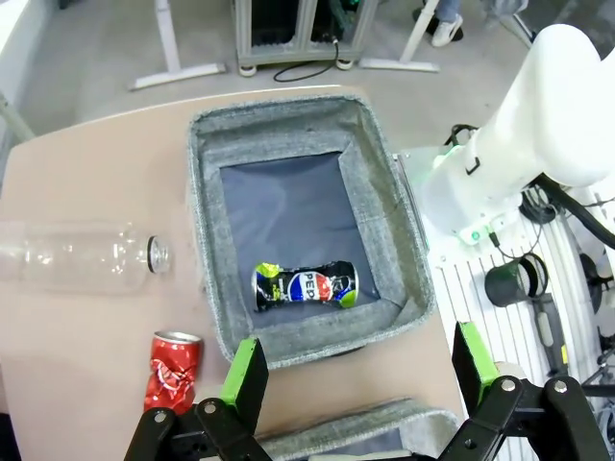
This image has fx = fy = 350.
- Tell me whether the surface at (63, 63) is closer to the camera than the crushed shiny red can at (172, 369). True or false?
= false
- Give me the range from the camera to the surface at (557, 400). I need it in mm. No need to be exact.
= 76
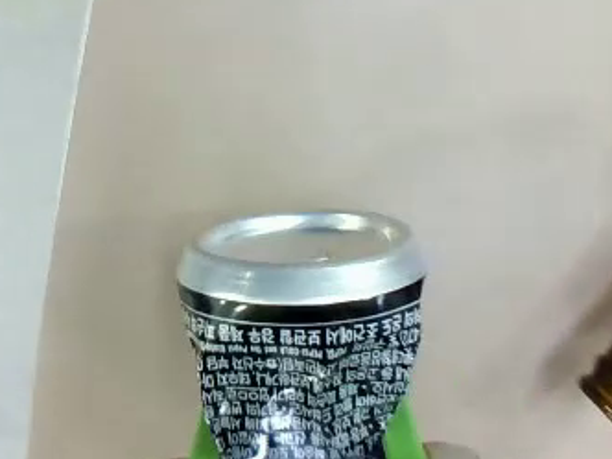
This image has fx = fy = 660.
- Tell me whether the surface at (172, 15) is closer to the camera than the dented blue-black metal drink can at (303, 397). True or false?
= false
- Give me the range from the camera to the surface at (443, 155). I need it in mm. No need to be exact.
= 183
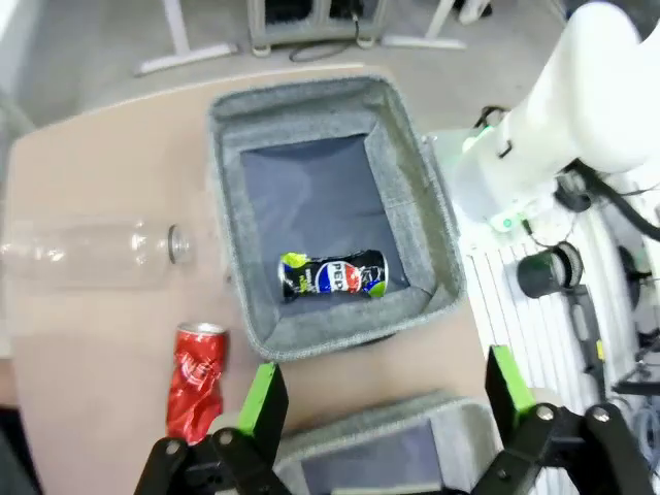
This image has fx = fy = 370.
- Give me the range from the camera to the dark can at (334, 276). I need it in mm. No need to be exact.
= 368
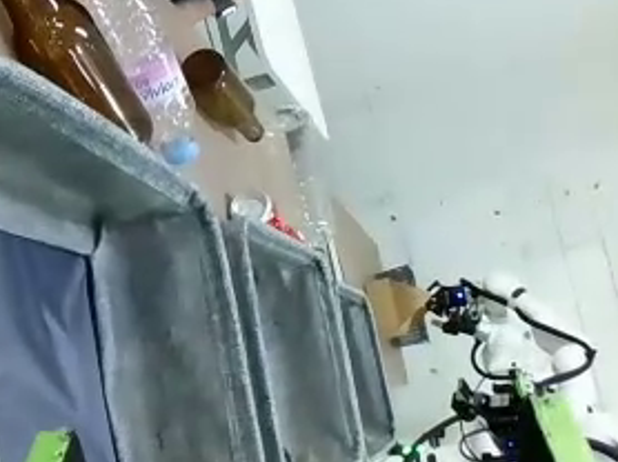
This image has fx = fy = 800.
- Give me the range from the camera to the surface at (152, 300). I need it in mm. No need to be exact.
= 515
